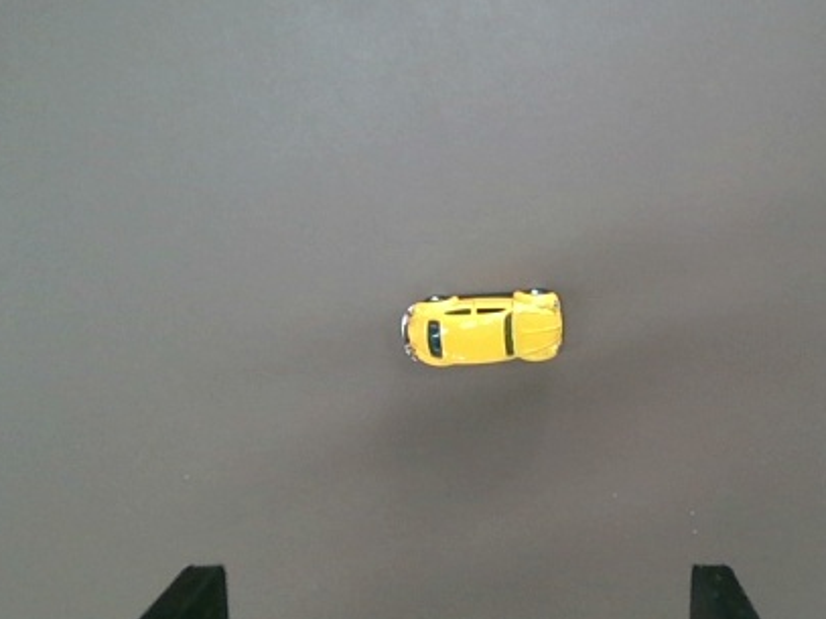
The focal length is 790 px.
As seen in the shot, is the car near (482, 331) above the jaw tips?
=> yes
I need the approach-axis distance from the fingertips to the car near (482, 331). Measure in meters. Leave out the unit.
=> 0.364
